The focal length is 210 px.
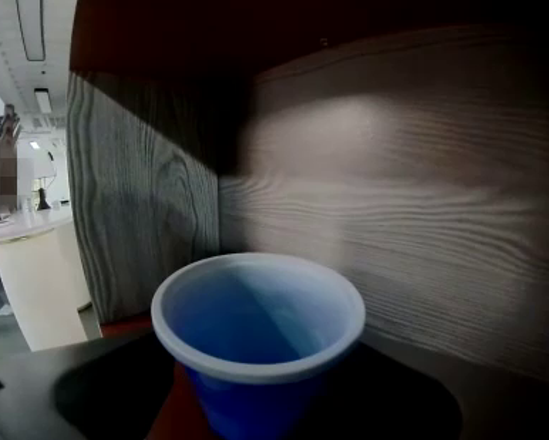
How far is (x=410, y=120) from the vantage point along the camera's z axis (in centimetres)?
9.9

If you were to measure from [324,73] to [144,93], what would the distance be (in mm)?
142

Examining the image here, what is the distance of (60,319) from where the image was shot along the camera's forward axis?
689 mm

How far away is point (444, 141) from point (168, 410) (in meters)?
0.20

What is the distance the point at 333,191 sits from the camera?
13.5 centimetres

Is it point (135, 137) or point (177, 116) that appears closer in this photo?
point (135, 137)

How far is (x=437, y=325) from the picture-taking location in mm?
99

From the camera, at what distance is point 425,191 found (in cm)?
10.0

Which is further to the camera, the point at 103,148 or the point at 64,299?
the point at 64,299

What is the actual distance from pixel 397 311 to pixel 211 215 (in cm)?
18.3

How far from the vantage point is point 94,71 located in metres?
0.11

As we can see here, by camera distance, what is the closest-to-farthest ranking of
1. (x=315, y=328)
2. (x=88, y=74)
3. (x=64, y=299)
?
1. (x=315, y=328)
2. (x=88, y=74)
3. (x=64, y=299)

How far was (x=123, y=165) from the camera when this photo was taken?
14.4cm

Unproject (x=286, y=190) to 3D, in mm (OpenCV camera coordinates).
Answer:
(9, -22, 160)

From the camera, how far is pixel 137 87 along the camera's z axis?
0.14m

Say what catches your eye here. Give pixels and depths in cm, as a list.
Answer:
- blue cup (258, 342): 9.8 cm
- shelf (438, 200): 9.6 cm

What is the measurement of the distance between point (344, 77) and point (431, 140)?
0.207ft

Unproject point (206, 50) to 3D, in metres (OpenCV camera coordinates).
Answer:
(-0.043, -0.116, 0.121)
